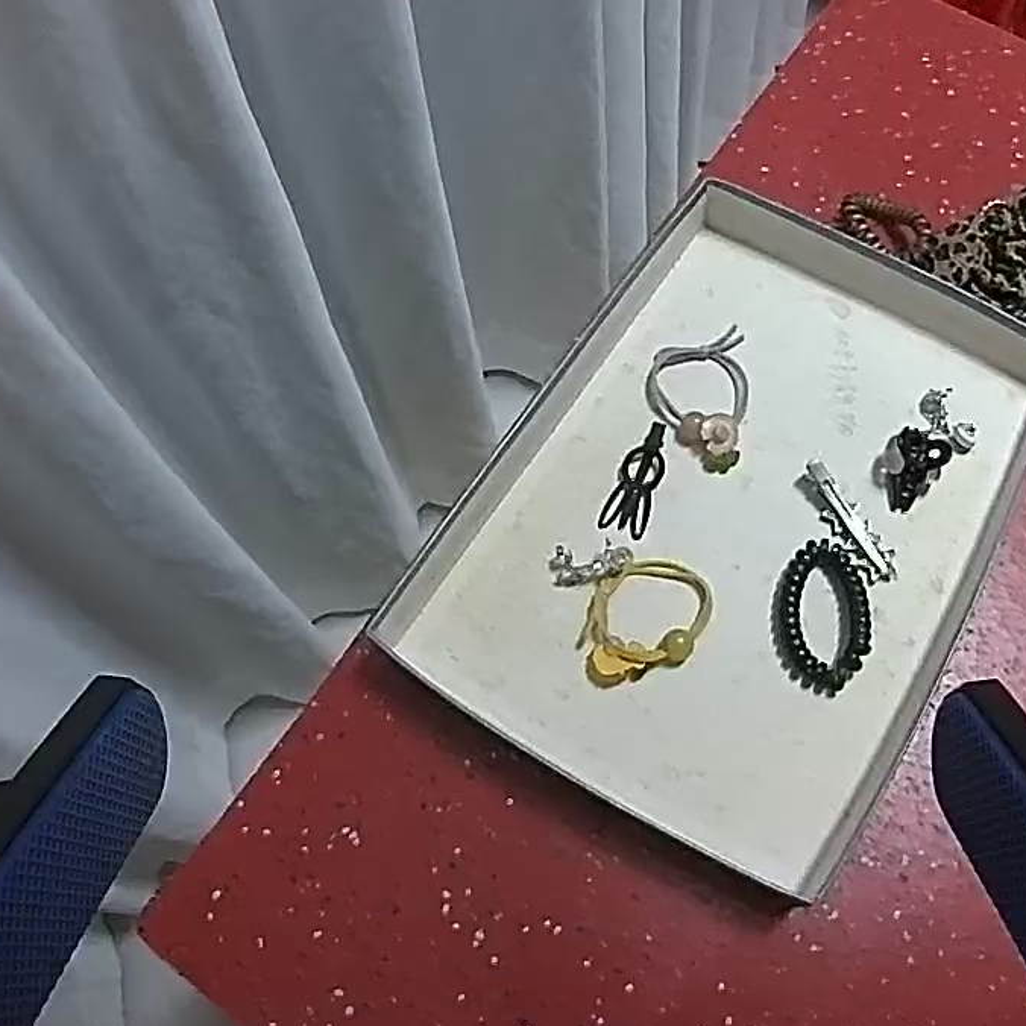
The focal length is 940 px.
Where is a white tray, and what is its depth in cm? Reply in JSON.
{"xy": [752, 768], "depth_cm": 35.9}
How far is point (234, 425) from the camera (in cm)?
62.6
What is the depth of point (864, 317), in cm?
46.5
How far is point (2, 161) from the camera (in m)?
0.387
